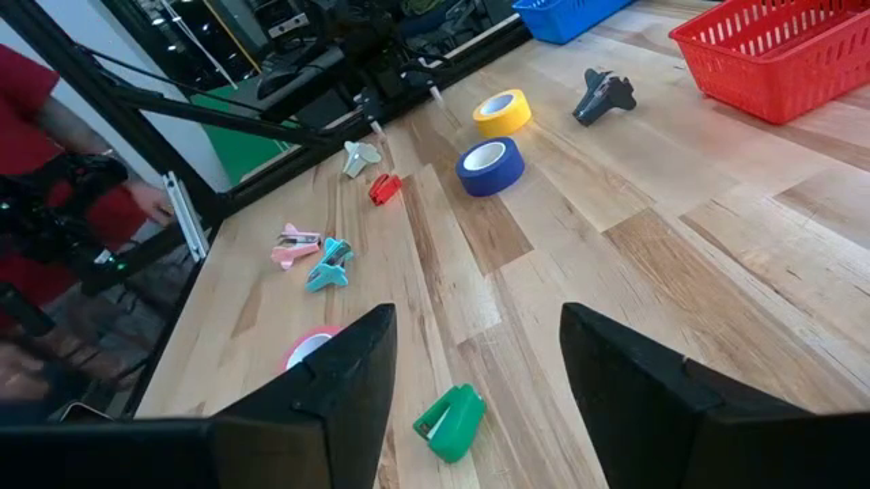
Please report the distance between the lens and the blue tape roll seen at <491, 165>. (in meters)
0.397 meters.

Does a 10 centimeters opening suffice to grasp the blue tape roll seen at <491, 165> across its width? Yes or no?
Yes.

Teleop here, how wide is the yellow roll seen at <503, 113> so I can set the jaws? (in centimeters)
6.0 centimeters.

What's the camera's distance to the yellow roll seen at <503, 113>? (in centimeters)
47.1 centimeters.

